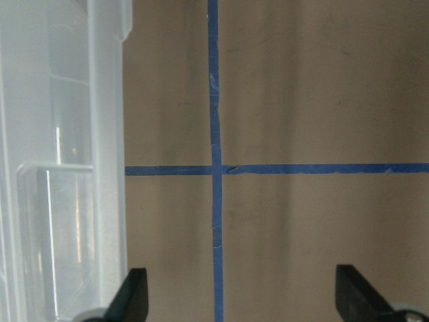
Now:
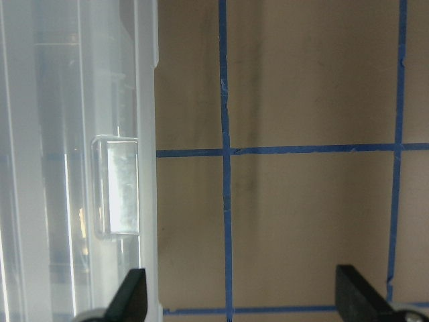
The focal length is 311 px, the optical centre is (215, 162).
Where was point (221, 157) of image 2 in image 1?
[210, 177]
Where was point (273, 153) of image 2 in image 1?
[279, 173]
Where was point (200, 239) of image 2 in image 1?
[181, 283]
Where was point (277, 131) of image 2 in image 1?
[285, 143]
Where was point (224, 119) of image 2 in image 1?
[214, 126]
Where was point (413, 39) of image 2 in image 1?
out of view
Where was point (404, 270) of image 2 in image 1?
out of view
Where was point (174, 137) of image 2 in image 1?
[148, 150]
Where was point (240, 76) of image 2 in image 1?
[236, 69]
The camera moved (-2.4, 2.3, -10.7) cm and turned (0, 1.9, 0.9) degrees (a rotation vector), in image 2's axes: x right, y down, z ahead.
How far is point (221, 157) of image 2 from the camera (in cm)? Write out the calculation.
Match in image 1: (210, 177)
Lens distortion: small
Without the rotation = (210, 177) rotated by (0, -1.9, -0.9) degrees = (200, 177)
Disparity in x = 200 - 221 = -21 px
Pixels from centre = 200 - 215 = -15 px
Depth = (focal length * move right - pixels from centre * move ahead) / disparity = (311 * (-2.4) - (-15) * (-10.7)) / (-21) = (-746.4 - 160.5) / (-21) = -906.9 / (-21) = 43.2 cm
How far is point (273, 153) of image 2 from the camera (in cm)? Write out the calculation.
Match in image 1: (279, 173)
Lens distortion: small
Without the rotation = (279, 173) rotated by (0, -1.9, -0.9) degrees = (268, 172)
Disparity in y = 172 - 153 = 19 px
Pixels from centre = 172 - 162 = 10 px
Depth = (focal length * move down - pixels from centre * move ahead) / disparity = (311 * 2.3 - 10 * (-10.7)) / 19 = (715.3 - (-107)) / 19 = 822.3 / 19 = 43.3 cm
